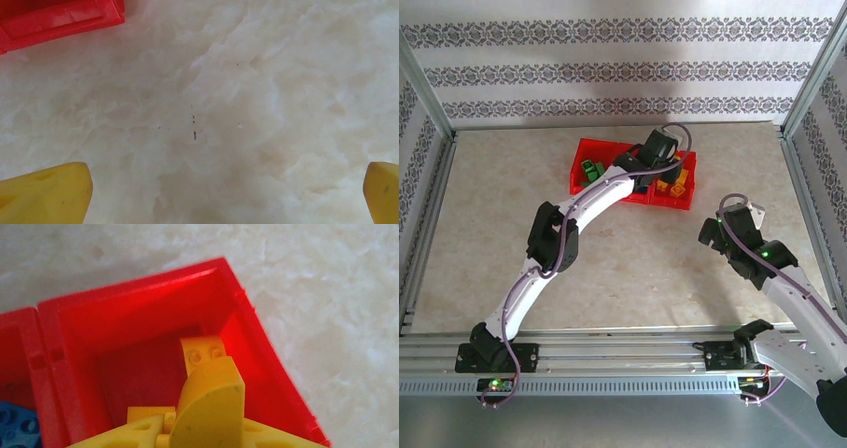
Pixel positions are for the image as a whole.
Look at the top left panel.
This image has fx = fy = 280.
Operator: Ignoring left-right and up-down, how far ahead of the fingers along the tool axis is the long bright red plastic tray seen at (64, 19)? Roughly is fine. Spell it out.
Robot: one hundred seventy-four millimetres
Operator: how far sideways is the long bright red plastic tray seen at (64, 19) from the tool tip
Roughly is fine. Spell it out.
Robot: one hundred forty-four millimetres left
